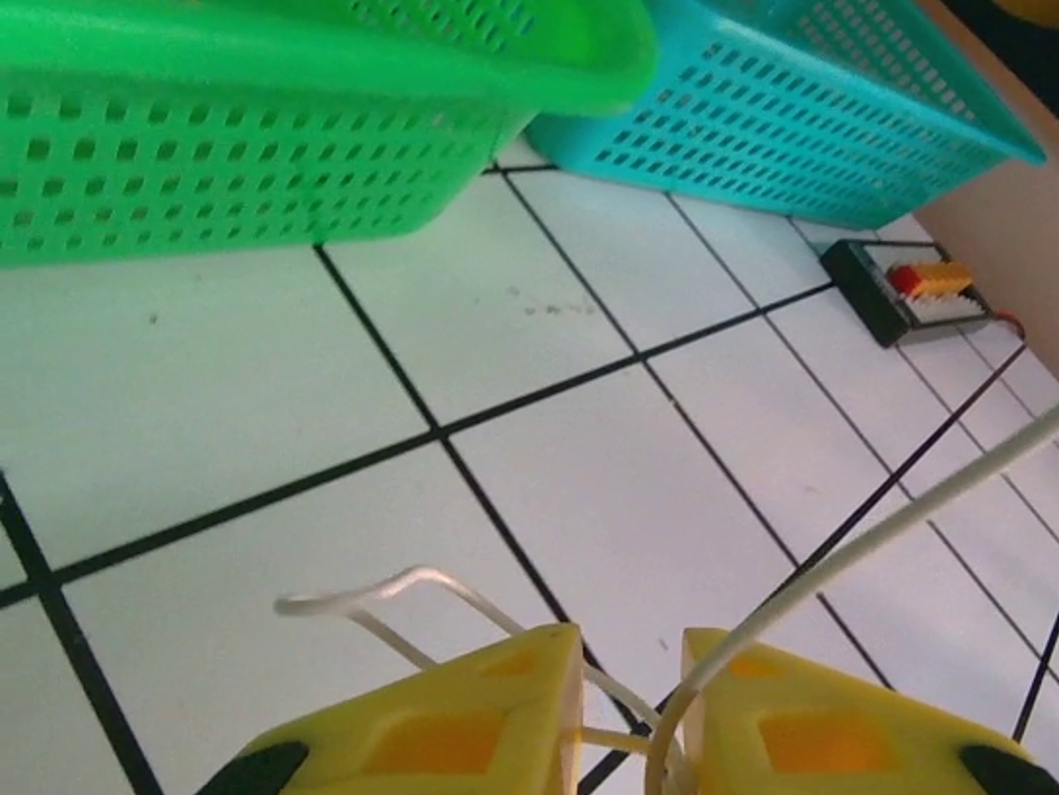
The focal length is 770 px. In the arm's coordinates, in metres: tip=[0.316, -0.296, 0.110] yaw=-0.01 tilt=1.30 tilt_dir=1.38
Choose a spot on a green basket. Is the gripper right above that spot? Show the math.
Green basket: at (356, 59)
Where the gripper would land: below the picture
Error right in the picture ≈ -0.060 m
Error up in the picture ≈ 0.098 m
Picture right, in the arm's axes = (cos(yaw), sin(yaw)) = (cos(-0.01), sin(-0.01)) = (1.000, -0.010)
Picture up, in the arm's axes = (-sin(yaw), cos(yaw)) = (0.010, 1.000)
Move = error right * picture right + error up * picture up = -0.060 * (1.000, -0.010) + 0.098 * (0.010, 1.000) = (-0.059, 0.099) m
Goal = tip + move = (0.316, -0.296) + (-0.059, 0.099) = (0.257, -0.197) m
Distance to move = sqrt((-0.059)^2 + 0.099^2) = 0.115 m
Lined up (within 0.02 m)? 0.115 >= 0.02, so no
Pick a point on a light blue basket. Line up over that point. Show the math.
Light blue basket: at (809, 98)
Where the gripper would land: below the picture
Error right in the picture ≈ 0.098 m
Error up in the picture ≈ 0.284 m
Picture right, in the arm's axes = (cos(yaw), sin(yaw)) = (cos(-0.01), sin(-0.01)) = (1.000, -0.010)
Picture up, in the arm's axes = (-sin(yaw), cos(yaw)) = (0.010, 1.000)
Move = error right * picture right + error up * picture up = 0.098 * (1.000, -0.010) + 0.284 * (0.010, 1.000) = (0.101, 0.283) m
Goal = tip + move = (0.316, -0.296) + (0.101, 0.283) = (0.417, -0.013) m
Distance to move = sqrt(0.101^2 + 0.283^2) = 0.300 m
Already lined up (within 0.02 m)? 0.300 >= 0.02, so no
